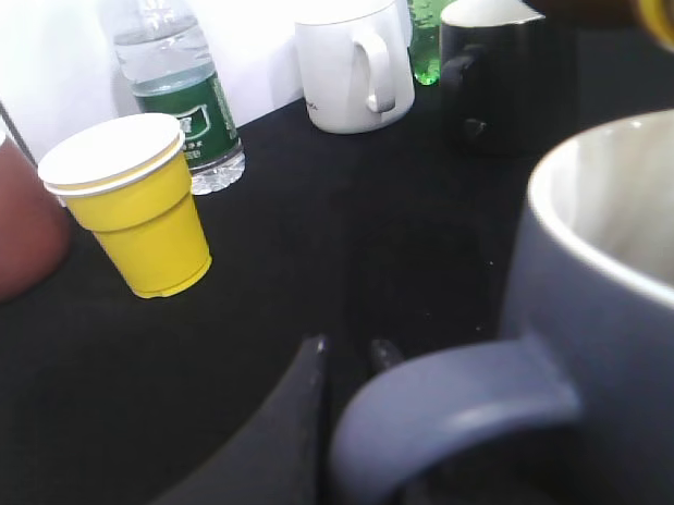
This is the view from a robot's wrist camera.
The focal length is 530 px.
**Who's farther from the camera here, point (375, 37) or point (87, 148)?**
point (375, 37)

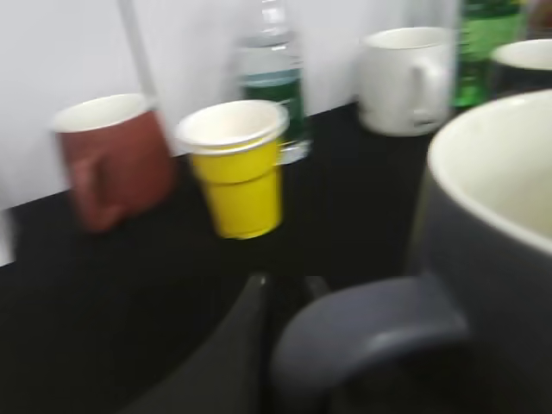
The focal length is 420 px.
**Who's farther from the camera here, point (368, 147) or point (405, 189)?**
point (368, 147)

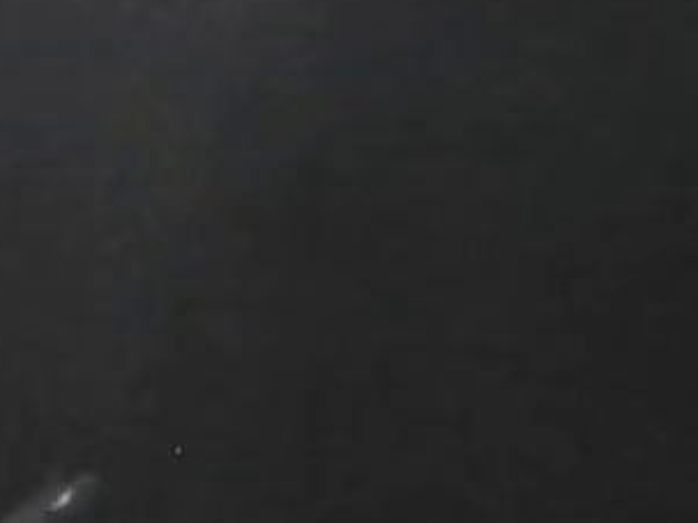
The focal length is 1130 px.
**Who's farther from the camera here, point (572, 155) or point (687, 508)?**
point (572, 155)

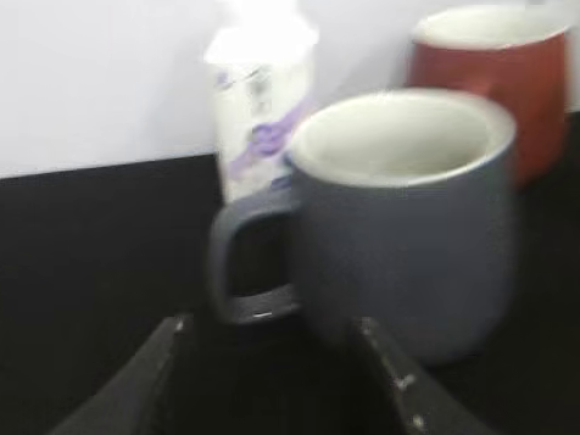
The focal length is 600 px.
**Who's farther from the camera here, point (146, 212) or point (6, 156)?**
point (6, 156)

